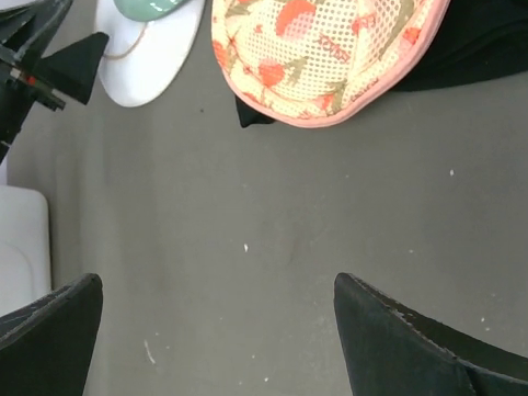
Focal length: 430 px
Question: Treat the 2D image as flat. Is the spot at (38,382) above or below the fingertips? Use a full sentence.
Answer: In the 2D image, the spot at (38,382) is below the fingertips.

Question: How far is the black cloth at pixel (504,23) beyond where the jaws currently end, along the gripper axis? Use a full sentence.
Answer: Along the tool axis, the black cloth at pixel (504,23) sits beyond the tool tip by 12.6 cm.

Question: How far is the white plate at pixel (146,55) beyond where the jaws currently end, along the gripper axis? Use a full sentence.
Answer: Along the tool axis, the white plate at pixel (146,55) sits beyond the tool tip by 34.1 cm.

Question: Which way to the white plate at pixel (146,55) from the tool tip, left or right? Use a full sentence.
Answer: In this image, the white plate at pixel (146,55) sits on the gripper's left.

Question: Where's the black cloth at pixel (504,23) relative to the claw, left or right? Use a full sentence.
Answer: To line up with the black cloth at pixel (504,23), the gripper must shift right.

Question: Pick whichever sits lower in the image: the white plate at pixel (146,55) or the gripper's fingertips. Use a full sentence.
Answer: The gripper's fingertips are lower in the image.

